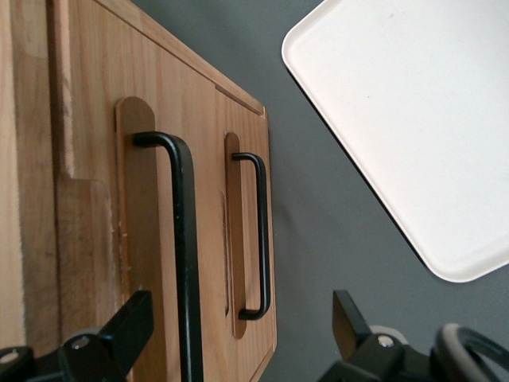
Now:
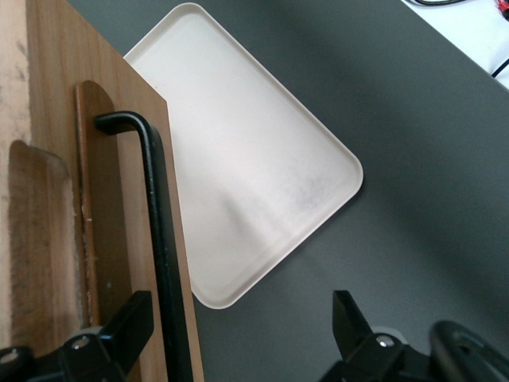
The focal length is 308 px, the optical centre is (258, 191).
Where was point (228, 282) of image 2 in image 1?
[463, 255]
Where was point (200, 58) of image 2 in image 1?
out of view
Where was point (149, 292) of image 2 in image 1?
on the gripper
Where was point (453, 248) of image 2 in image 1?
out of view
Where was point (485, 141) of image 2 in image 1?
out of view
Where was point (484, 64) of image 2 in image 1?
out of view
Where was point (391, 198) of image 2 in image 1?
out of view
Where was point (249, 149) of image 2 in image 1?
out of view
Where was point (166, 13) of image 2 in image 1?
out of view
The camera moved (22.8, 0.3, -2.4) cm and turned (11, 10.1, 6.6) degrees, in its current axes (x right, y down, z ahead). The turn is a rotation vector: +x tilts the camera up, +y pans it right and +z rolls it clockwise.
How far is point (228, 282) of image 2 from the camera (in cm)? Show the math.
Match in image 1: (463, 255)
Lens distortion: small
Corrected for the turn = (463, 255) rotated by (-11, -10.1, -6.6) degrees = (409, 290)
Shift in x = 409 - 228 = 181 px
Pixels from centre = 409 - 258 = 151 px
Depth = (focal length × move right - pixels from centre × move ahead) / shift = (308 × 22.8 - 151 × (-2.4)) / 181 = (7022.4 - (-362.4)) / 181 = 7384.8 / 181 = 40.8 cm
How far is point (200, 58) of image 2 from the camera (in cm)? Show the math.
Match in image 1: out of view, so can't triangulate
Depth ≈ 45.4 cm
